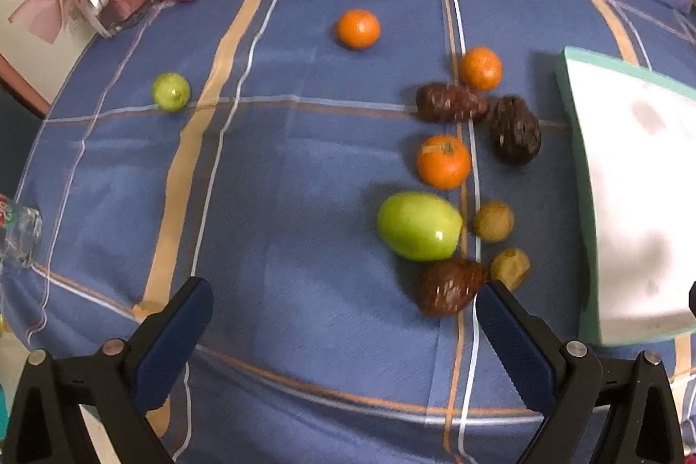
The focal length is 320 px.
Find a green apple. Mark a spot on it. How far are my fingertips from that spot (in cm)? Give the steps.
Where the fingertips would meet: pixel (340, 268), depth ≈ 13.1 cm
Green apple: pixel (418, 225), depth ≈ 16.7 cm
Ahead = object depth - fingertip depth = 16.7 - 13.1 = 3.6 cm
Right of the fingertips ≈ 4.2 cm
Down from the fingertips ≈ -1.3 cm
Total distance = √(ahead² + right² + down²) = √(3.6² + 4.2² + (-1.3)²) = 5.7 cm
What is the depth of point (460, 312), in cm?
17.1
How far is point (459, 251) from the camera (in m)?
0.19
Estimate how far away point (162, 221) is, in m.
0.23
